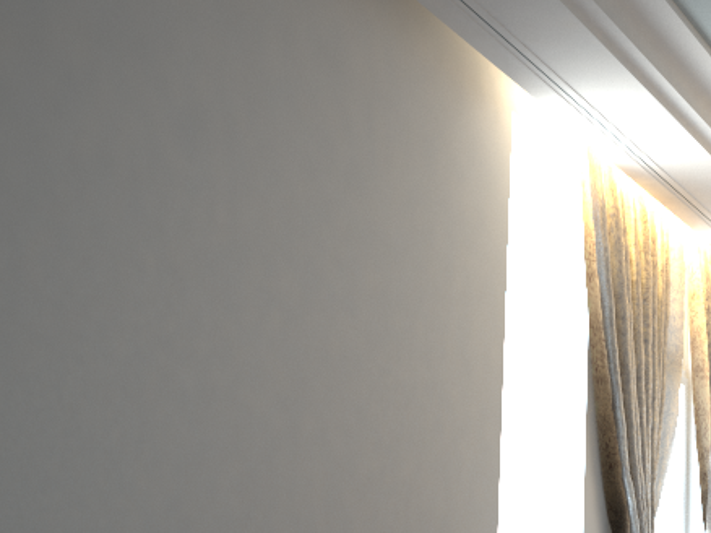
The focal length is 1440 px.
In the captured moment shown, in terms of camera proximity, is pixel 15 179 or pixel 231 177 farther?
pixel 231 177

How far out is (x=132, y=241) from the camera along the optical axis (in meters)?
5.65

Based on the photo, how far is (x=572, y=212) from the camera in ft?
33.0

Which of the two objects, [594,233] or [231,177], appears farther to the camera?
[594,233]

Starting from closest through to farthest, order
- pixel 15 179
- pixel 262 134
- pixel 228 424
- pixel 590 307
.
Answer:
pixel 15 179 < pixel 228 424 < pixel 262 134 < pixel 590 307

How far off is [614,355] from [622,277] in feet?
1.93

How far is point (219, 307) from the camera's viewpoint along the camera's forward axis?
6.11m

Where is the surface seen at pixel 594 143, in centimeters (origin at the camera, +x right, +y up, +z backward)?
(157, 80, -941)

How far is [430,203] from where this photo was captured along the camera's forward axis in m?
7.86

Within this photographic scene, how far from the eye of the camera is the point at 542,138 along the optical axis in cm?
938

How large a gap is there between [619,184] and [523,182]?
0.69 metres

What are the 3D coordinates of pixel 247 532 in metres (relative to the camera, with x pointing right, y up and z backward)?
(-0.46, -1.14, -6.16)

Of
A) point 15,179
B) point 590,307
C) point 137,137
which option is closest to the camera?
point 15,179

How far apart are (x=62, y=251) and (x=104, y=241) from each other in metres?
0.24

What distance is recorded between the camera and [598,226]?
32.4 ft

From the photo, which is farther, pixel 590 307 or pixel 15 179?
pixel 590 307

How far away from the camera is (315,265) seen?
22.3 feet

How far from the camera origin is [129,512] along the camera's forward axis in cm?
550

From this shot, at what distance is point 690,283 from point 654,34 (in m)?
4.12

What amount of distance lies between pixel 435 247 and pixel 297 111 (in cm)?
146

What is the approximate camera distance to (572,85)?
841 cm

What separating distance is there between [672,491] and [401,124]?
19.0 ft

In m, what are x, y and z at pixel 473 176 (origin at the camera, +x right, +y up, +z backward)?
(0.68, 0.52, -8.35)
